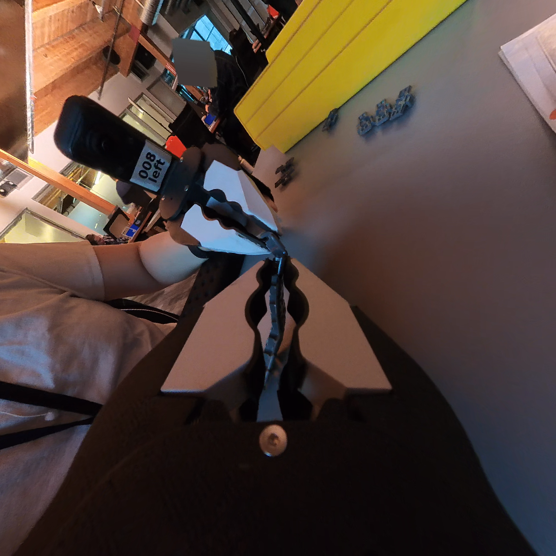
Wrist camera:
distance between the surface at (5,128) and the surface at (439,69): 5319 millimeters.
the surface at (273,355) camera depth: 157 millimeters.
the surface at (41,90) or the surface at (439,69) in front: The surface at (439,69).
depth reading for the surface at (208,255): 347 millimeters.
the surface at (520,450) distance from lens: 79 millimeters.
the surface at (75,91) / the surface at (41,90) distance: 676 millimeters.
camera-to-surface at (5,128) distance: 3249 millimeters.
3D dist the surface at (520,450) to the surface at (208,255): 338 millimeters.
